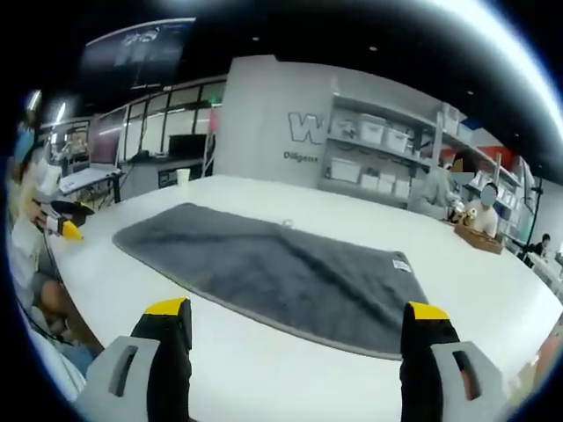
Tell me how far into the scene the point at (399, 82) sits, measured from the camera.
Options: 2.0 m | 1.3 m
2.0 m
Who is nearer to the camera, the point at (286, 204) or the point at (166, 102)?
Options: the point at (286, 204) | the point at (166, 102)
the point at (286, 204)
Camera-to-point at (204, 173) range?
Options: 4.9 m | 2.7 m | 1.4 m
2.7 m
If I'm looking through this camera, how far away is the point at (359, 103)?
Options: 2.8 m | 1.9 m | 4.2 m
1.9 m
